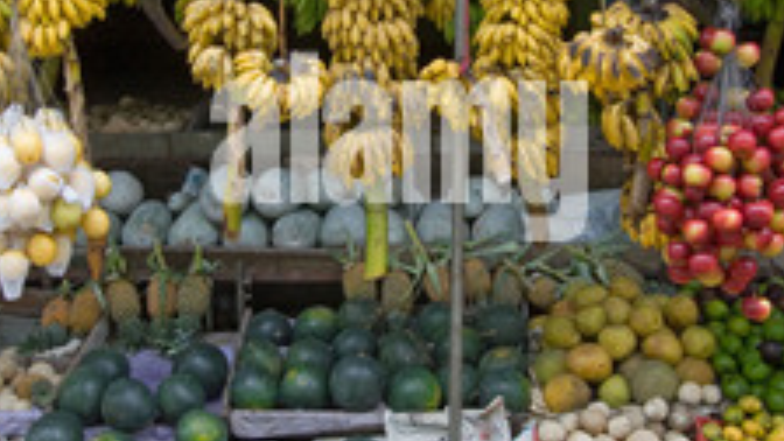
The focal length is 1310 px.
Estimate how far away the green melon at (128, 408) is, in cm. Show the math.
Edge pixels: (100, 405), (156, 405)
Real size ≈ 16.3 cm
Size in pixels = 156 - 100 = 56 px
Depth = focal length × real size / size in pixels = 1310 × 16.3 / 56 = 381.3 cm
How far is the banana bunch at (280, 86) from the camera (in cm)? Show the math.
Edge pixels: (223, 86), (325, 91)
Real size ≈ 25.4 cm
Size in pixels = √((325 - 223)² + (91 - 86)²) = 102 px
Depth = focal length × real size / size in pixels = 1310 × 25.4 / 102 = 326.2 cm
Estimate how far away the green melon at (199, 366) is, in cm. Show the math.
Edge pixels: (178, 352), (224, 390)
Real size ≈ 18.4 cm
Size in pixels = √((224 - 178)² + (390 - 352)²) = 60 px
Depth = focal length × real size / size in pixels = 1310 × 18.4 / 60 = 401.7 cm
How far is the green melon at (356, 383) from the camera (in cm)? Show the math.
Edge pixels: (327, 383), (384, 383)
Real size ≈ 16.6 cm
Size in pixels = 384 - 327 = 57 px
Depth = focal length × real size / size in pixels = 1310 × 16.6 / 57 = 381.5 cm
